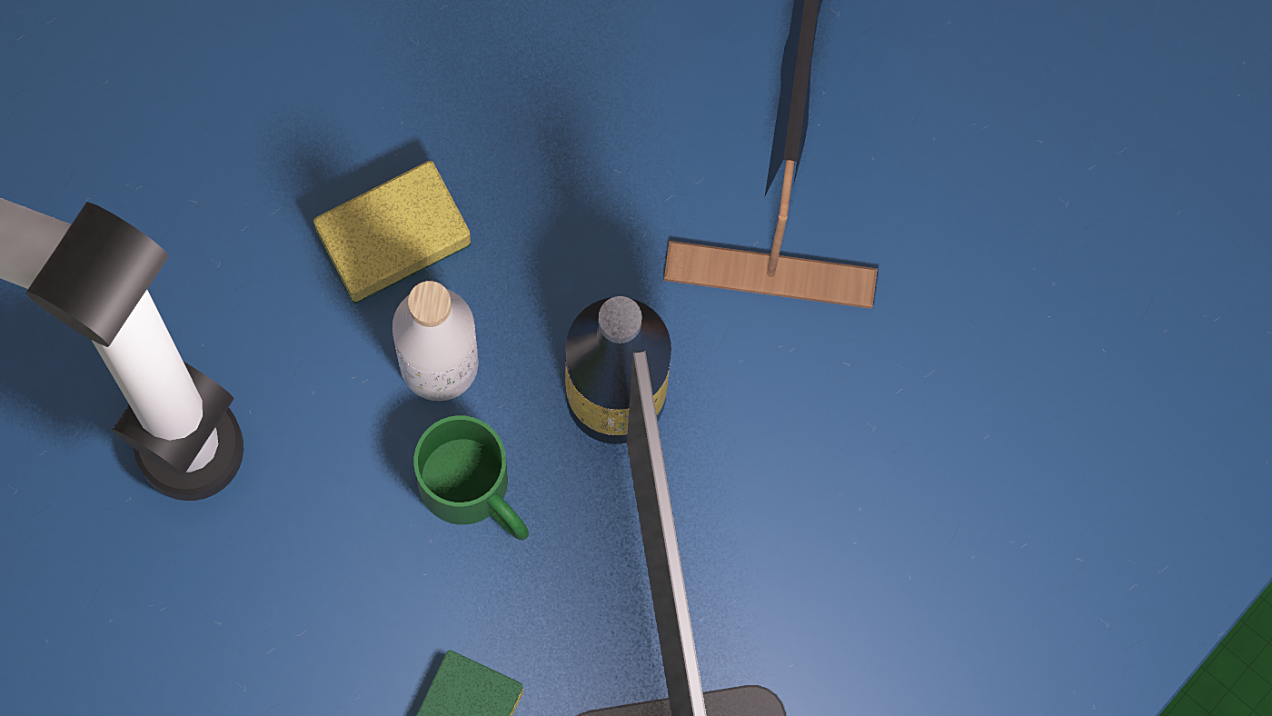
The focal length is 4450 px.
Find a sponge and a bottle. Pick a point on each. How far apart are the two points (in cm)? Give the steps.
Sponge: at (392, 232), depth ≈ 335.5 cm
Bottle: at (610, 364), depth ≈ 314.9 cm
Difference across the image ≈ 19.3 cm
Depth difference = 335.5 - 314.9 = 20.6 cm
Distance = sqrt(difference across the image^2 + depth difference^2) = sqrt(19.3^2 + 20.6^2) = 28.2 cm
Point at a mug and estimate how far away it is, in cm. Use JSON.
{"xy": [465, 474], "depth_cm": 335.9}
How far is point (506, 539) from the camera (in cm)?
335.4
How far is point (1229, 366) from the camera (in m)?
3.387
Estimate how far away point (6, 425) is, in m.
3.365
